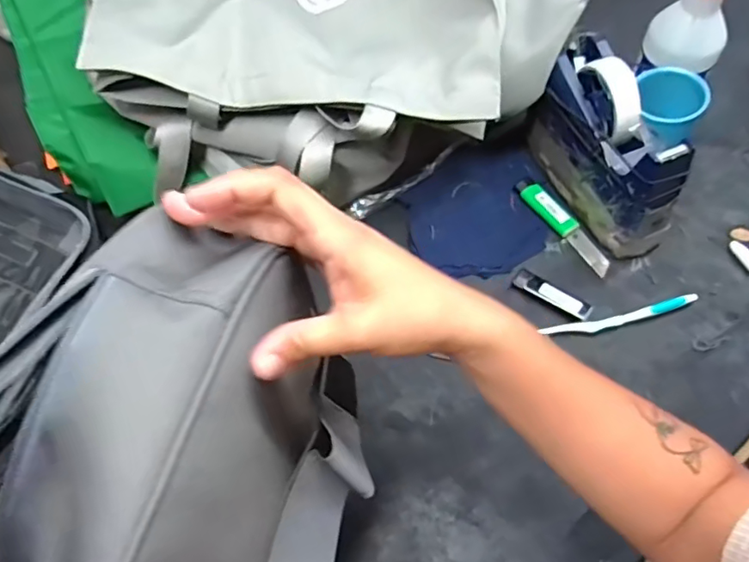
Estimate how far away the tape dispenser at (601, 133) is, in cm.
54.9
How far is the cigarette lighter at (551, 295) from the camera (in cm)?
53.9
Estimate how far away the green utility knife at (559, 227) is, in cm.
57.8
